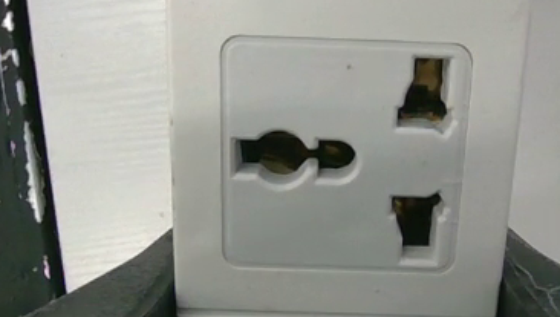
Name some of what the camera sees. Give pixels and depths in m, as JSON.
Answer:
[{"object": "white socket strip", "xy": [345, 150], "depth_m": 0.094}]

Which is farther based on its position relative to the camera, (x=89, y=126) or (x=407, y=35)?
(x=89, y=126)

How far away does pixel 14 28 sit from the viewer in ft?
1.062

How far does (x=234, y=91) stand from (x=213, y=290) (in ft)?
0.098

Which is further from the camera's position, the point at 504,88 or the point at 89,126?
the point at 89,126

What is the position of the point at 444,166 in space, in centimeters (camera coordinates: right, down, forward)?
(2.3, 0.1, 9.1)

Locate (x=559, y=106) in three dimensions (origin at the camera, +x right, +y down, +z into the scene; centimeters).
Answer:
(12.0, -2.2, 27.2)

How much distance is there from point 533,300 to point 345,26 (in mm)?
45

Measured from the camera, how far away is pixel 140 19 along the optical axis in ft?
1.019

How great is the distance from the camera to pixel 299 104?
9.0cm

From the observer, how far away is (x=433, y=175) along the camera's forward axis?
0.092m

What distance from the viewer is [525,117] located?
27.5cm

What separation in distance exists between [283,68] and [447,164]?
0.026 metres

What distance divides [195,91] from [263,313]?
34 millimetres

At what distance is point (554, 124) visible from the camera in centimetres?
27.2

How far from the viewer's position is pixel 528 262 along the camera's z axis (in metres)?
0.100

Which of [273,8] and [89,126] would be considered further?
[89,126]

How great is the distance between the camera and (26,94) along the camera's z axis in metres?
0.324
